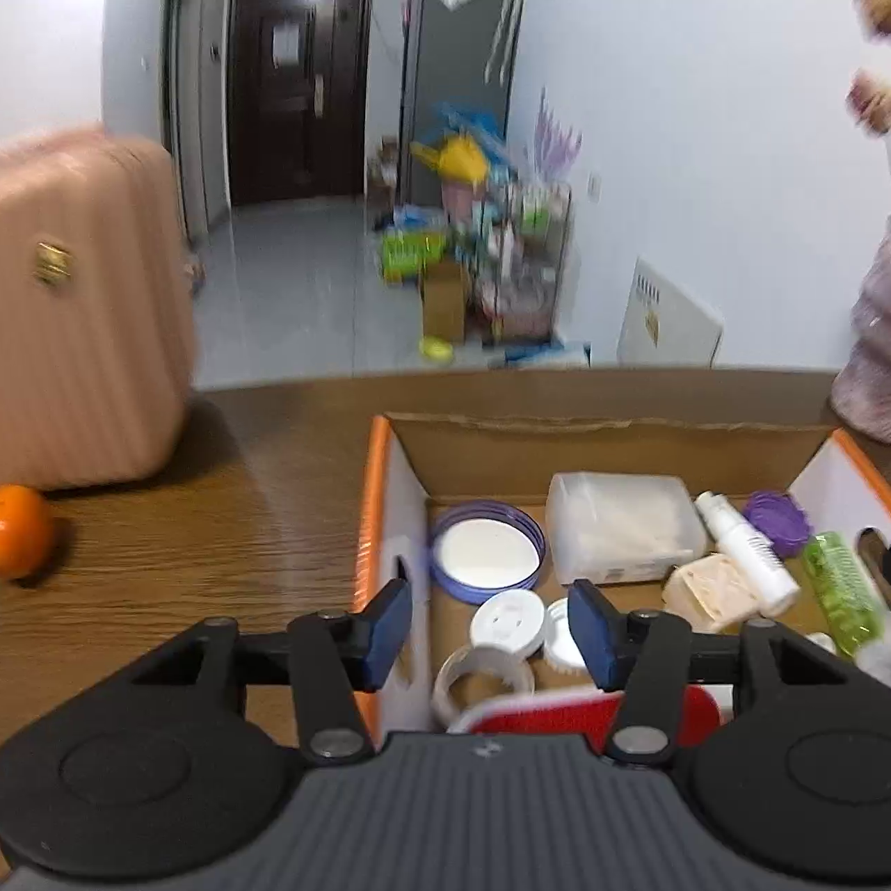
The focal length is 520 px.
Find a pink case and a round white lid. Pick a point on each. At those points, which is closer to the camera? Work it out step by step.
Pink case: pixel (66, 355), depth ≈ 23.3 cm
Round white lid: pixel (510, 622), depth ≈ 25.7 cm
Comparison: 23.3 < 25.7
Closer: pink case
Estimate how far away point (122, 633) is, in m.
0.234
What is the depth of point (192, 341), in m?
0.363
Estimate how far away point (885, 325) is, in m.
0.406
